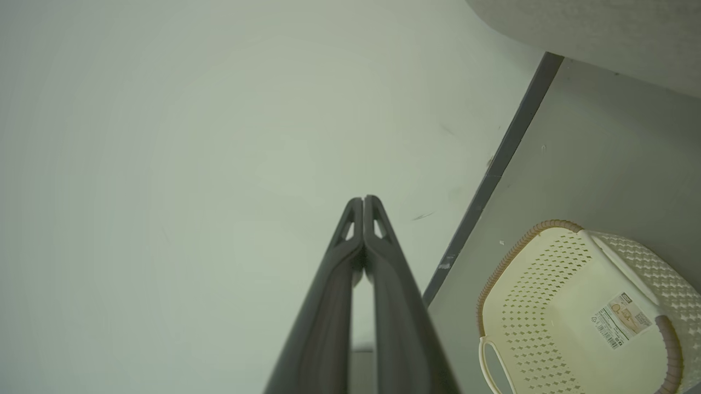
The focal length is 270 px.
<question>What's the distance from my viewpoint to point (186, 141)?</question>
<answer>The camera sees point (186, 141) at a depth of 528 mm.</answer>
<question>Please identify which of point (526, 331) and point (164, 27) is nearest the camera.</question>
<answer>In this photo, of point (526, 331) and point (164, 27), the one closer to the camera is point (164, 27).</answer>
<question>What's the depth of point (437, 197) in this frame?</question>
<answer>Point (437, 197) has a depth from the camera of 727 mm.</answer>
<question>Tell me how far into the scene point (93, 187) sits, measured from the camera.</question>
<answer>In this image, the depth of point (93, 187) is roughly 498 mm.</answer>
<question>Camera-to-point (294, 48) range?</question>
<answer>The estimated depth of point (294, 48) from the camera is 455 mm.</answer>
